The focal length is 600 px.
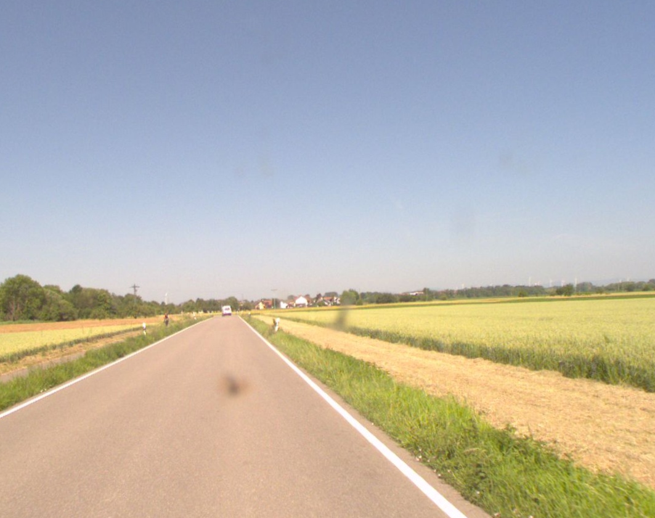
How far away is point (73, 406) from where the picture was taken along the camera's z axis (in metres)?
9.66

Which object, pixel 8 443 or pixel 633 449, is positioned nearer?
pixel 8 443

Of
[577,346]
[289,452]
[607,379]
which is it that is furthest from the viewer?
[577,346]

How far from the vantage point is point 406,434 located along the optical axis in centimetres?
687

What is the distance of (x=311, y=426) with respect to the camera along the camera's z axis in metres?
7.69

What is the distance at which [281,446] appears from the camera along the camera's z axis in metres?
6.51

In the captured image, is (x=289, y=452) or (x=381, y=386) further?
(x=381, y=386)

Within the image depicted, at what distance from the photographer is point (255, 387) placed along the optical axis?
11445mm

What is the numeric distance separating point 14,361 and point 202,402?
18164mm

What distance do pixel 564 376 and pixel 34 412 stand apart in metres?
12.5

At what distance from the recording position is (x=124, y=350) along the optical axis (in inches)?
875

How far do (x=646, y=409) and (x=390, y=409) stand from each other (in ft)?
19.1

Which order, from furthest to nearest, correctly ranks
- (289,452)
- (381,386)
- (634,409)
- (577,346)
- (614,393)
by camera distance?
1. (577,346)
2. (614,393)
3. (634,409)
4. (381,386)
5. (289,452)

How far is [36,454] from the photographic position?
240 inches

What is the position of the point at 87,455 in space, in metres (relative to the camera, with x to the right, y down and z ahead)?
(-2.67, 2.13, 6.11)

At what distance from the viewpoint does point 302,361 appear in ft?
51.7

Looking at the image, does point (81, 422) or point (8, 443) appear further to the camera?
point (81, 422)

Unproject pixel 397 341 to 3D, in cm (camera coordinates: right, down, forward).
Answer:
(312, 401, 2999)

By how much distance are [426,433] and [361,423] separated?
5.39 ft

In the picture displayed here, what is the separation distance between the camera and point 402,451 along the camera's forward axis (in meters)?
6.40

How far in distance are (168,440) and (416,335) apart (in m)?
21.5

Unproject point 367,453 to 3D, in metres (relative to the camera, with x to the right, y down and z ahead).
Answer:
(0.37, 2.05, 6.42)

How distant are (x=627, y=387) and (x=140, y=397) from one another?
10005 mm
